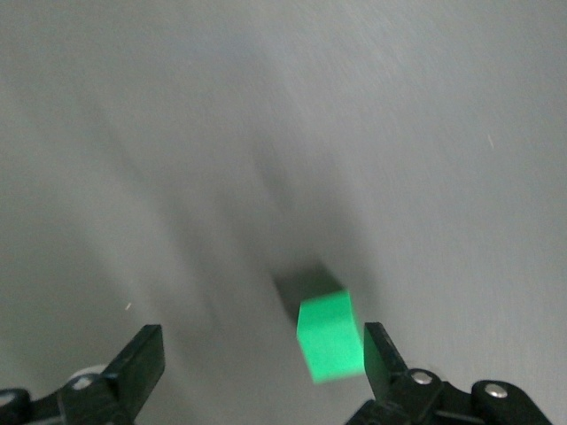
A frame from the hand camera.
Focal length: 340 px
camera-to-surface at (x=220, y=210) distance: 23 cm.
measured depth of the surface at (x=13, y=300): 25 cm.
viewer distance to the surface at (x=70, y=336): 25 cm.
distance the surface at (x=296, y=158) to the surface at (x=228, y=97): 6 cm.
Euclidean distance the surface at (x=220, y=210) to the surface at (x=467, y=285): 17 cm.
